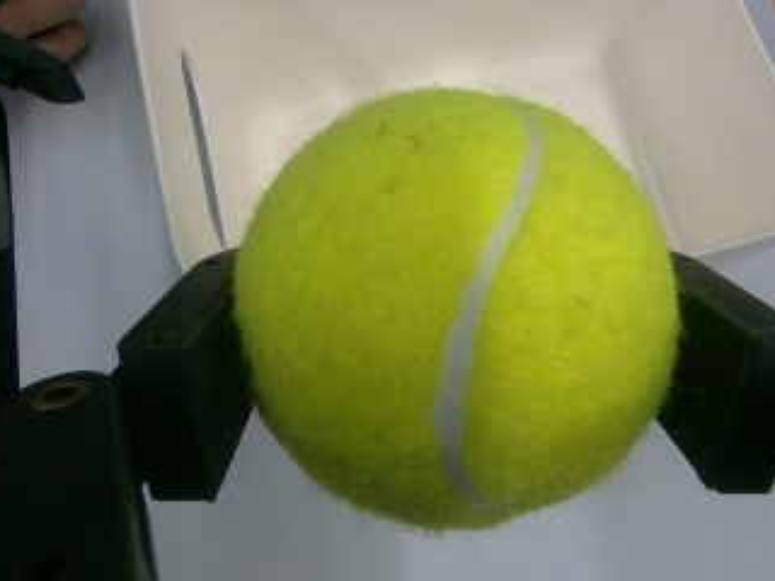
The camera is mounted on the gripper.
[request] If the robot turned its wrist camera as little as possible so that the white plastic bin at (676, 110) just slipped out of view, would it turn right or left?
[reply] left
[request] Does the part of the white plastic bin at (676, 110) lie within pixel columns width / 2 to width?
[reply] yes
